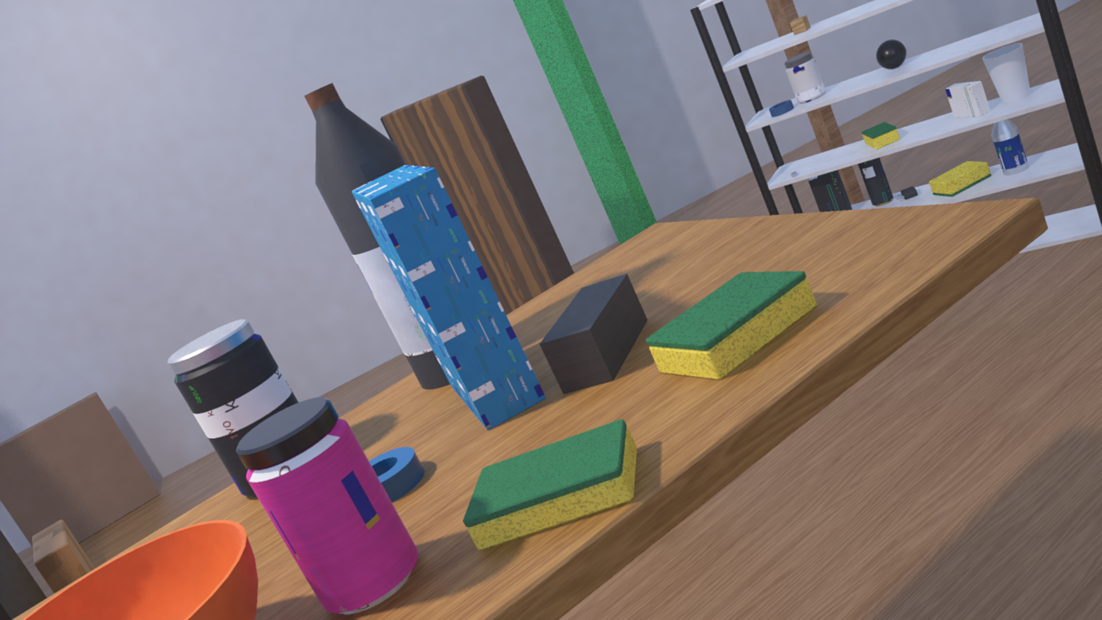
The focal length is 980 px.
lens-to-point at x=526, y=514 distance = 61 centimeters
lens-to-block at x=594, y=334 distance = 79 centimeters
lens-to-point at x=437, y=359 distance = 97 centimeters
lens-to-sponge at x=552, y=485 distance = 61 centimeters
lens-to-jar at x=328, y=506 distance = 60 centimeters
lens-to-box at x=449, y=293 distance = 79 centimeters
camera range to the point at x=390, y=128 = 247 centimeters
